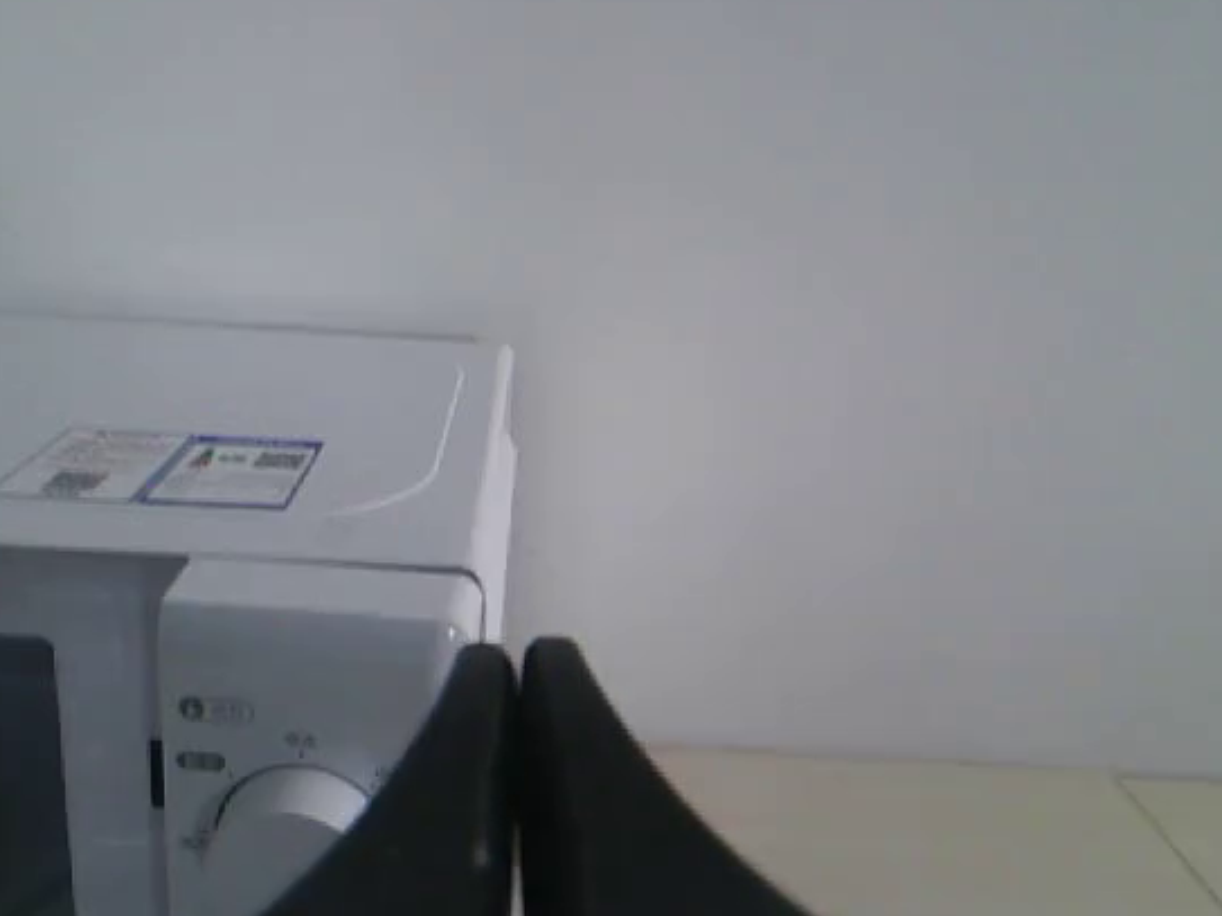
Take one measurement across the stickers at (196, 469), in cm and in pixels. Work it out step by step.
Actual size: about 8.9 cm
Edges: (27, 462), (306, 475)
Apparent size = sqrt((306 - 27)^2 + (475 - 462)^2) = 279 px
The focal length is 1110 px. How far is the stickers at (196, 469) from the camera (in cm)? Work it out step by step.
Distance = focal length * actual size / apparent size = 1110 * 8.9 / 279 = 35.4 cm
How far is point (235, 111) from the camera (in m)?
0.54
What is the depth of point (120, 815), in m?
0.33
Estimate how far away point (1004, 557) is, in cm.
61.0
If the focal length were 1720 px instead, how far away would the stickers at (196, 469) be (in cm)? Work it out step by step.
Distance = focal length * actual size / apparent size = 1720 * 8.9 / 279 = 54.9 cm
